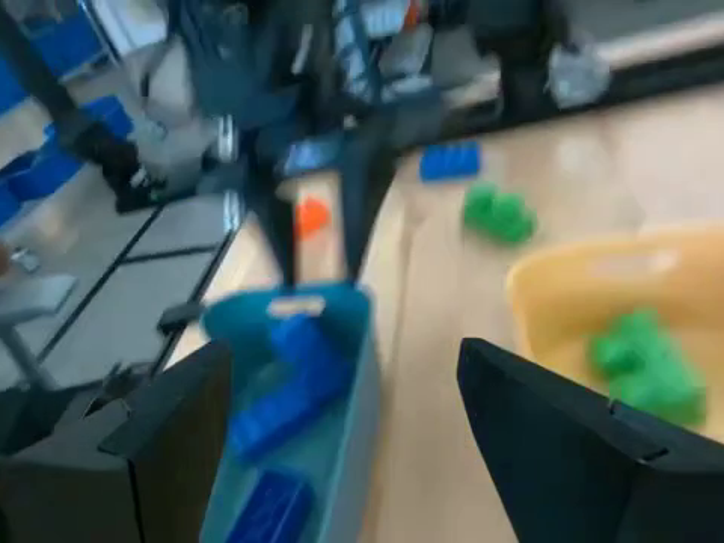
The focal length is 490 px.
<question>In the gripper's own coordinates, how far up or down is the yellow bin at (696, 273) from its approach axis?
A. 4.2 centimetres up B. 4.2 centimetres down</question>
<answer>B. 4.2 centimetres down</answer>
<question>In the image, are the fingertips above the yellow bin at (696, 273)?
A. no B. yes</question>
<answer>A. no</answer>
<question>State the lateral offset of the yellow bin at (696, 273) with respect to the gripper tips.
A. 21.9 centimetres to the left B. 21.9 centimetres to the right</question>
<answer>B. 21.9 centimetres to the right</answer>
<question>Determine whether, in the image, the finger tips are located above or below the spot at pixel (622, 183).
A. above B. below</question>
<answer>B. below</answer>
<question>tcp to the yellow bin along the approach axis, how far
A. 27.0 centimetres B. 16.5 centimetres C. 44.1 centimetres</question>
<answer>B. 16.5 centimetres</answer>
